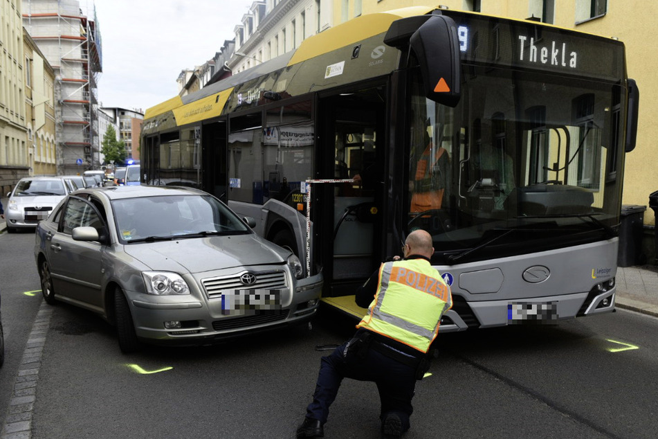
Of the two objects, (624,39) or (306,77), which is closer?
(306,77)

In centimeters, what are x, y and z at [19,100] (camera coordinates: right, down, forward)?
(-2287, -878, 4562)

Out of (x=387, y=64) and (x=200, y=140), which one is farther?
(x=200, y=140)

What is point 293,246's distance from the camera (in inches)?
291

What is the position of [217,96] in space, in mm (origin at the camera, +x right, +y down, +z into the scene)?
(-1921, -2118, 10641)

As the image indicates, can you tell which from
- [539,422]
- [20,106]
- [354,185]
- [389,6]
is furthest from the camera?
[20,106]

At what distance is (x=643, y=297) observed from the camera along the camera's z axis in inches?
349

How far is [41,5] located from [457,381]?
79.4 m

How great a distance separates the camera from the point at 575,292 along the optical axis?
5562mm

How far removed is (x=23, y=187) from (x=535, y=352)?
58.2 feet

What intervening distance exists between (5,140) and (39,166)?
59.6 feet

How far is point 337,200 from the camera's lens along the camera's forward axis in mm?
6957

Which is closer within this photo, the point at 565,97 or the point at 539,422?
the point at 539,422

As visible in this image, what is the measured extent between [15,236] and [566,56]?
1616 centimetres

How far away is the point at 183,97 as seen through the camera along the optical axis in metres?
12.8

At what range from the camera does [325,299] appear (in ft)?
22.1

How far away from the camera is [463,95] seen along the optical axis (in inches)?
203

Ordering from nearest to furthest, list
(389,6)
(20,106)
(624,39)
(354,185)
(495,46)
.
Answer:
(495,46) → (354,185) → (624,39) → (389,6) → (20,106)

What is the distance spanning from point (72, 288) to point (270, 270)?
2485 millimetres

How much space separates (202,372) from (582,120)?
13.3ft

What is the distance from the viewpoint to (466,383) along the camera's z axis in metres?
4.95

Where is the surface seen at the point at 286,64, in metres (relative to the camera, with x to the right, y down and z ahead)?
(-0.57, -2.05, 8.14)

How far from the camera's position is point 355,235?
7.11m
